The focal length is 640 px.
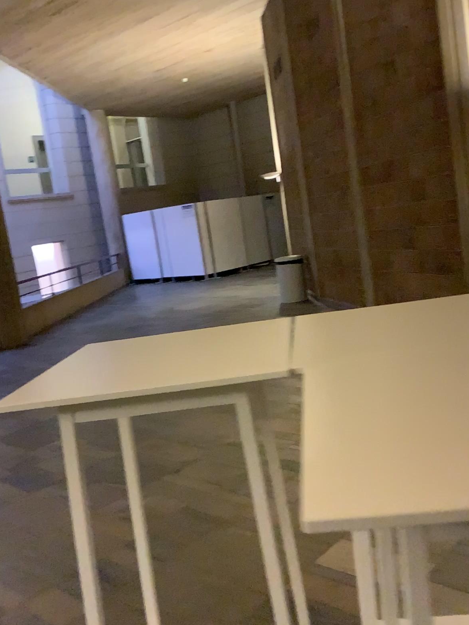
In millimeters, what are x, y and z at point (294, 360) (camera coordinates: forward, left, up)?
(1274, -119, -95)

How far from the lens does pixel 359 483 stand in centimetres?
68

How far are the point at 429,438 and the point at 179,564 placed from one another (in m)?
2.33

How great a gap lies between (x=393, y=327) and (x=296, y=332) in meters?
0.22

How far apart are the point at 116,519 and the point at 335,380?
2610mm

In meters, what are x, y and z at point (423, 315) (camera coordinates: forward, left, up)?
(1.46, -0.43, -0.01)

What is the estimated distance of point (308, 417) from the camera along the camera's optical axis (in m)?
0.90

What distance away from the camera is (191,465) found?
3970 millimetres

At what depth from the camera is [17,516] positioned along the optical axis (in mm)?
3579

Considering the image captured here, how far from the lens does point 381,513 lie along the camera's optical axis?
61 cm

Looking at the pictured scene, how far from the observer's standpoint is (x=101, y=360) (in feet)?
4.96

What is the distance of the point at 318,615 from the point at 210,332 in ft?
4.45

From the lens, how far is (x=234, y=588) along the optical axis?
8.54 ft

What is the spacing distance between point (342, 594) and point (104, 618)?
0.91m

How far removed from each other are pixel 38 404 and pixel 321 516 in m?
0.84

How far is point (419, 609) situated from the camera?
774mm

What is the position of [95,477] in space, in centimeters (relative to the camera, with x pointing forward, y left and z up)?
(418, 90, -107)

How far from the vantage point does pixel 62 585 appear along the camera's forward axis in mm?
2846
